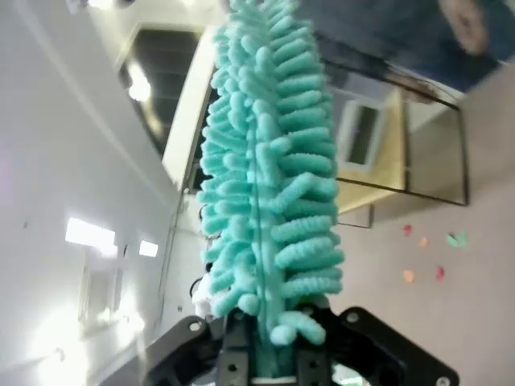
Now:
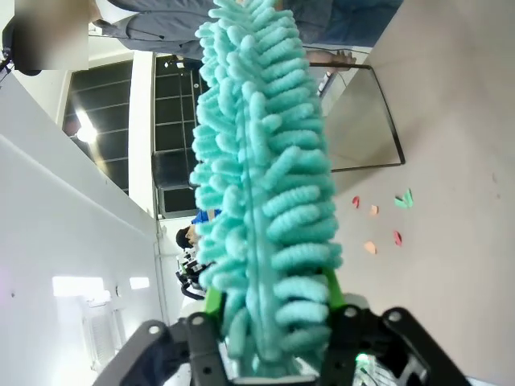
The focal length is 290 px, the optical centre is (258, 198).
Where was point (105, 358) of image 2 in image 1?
[93, 312]
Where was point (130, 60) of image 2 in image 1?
[200, 33]
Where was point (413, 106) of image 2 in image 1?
[490, 156]
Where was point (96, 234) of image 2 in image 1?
[122, 190]
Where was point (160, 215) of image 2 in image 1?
[187, 190]
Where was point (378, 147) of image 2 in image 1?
[445, 184]
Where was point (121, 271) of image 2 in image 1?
[135, 232]
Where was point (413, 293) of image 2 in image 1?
[440, 327]
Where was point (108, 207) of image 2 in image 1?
[140, 167]
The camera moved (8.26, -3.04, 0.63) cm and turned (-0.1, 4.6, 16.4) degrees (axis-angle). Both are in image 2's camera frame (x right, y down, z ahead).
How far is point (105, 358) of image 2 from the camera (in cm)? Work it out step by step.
Same point in image 1: (93, 312)
Lens distortion: too large to triangulate
Depth by eye ≈ 246.4 cm
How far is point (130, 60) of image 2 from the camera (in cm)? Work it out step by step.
Same point in image 1: (200, 33)
Lens distortion: too large to triangulate
Depth by eye ≈ 572.2 cm
